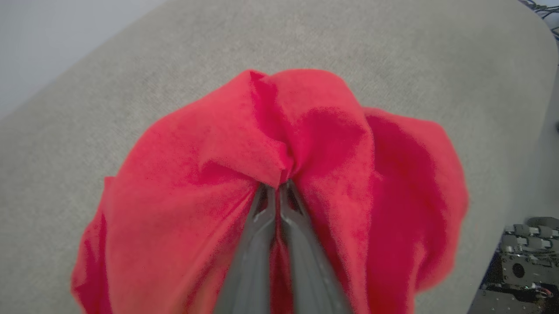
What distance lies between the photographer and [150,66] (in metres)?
0.233

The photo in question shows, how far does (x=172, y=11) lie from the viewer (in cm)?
28.2

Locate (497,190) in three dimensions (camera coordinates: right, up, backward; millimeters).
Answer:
(222, -42, -208)

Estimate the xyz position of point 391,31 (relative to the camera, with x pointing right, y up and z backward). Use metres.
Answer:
(0.138, 0.147, -0.260)

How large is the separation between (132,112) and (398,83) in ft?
0.911

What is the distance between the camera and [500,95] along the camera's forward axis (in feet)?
0.795

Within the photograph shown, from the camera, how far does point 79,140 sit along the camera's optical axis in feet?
0.650

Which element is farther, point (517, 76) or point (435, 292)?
point (517, 76)

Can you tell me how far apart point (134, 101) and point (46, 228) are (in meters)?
0.132

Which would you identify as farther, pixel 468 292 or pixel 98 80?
pixel 98 80

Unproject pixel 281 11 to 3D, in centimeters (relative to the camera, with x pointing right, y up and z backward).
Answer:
(0.3, 17.7, -27.0)

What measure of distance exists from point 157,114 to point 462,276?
1.044 ft

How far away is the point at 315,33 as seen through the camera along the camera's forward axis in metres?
0.252

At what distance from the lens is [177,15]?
0.275m

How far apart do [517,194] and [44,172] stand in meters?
0.470

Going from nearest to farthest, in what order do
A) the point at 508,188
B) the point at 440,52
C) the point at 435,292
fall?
the point at 435,292
the point at 508,188
the point at 440,52

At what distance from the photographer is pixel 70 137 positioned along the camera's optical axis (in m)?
0.200

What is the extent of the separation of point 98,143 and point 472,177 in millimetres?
362

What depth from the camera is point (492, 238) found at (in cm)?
19.6

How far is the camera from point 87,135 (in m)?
0.200

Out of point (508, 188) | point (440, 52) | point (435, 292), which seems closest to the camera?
point (435, 292)

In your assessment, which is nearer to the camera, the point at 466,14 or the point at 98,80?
the point at 98,80

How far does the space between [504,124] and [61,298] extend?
45.0 cm
